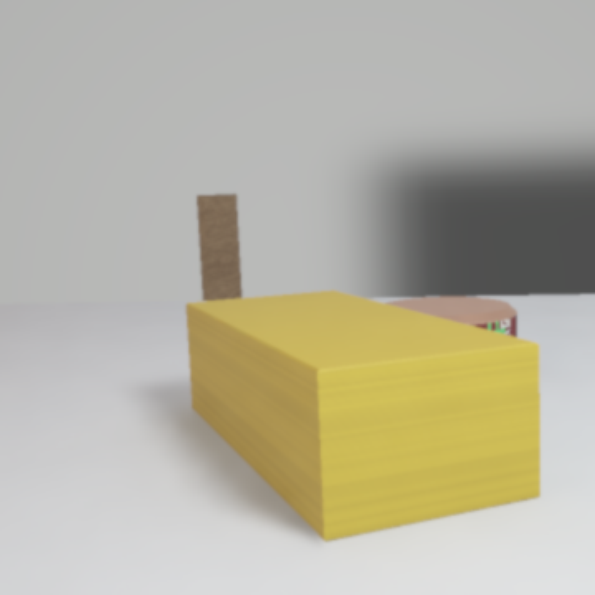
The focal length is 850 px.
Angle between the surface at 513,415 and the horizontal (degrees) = 90°
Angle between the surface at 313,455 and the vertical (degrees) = 0°
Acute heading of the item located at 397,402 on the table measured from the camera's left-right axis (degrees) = 70°
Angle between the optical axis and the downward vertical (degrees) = 83°
